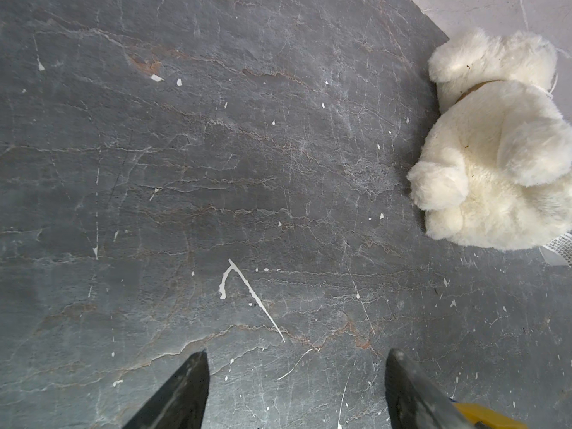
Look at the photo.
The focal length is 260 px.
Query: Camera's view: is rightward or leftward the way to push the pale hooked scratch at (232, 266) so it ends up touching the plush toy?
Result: rightward
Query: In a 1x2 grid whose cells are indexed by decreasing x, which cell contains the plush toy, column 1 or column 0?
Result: column 0
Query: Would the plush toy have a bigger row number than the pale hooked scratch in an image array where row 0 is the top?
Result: no
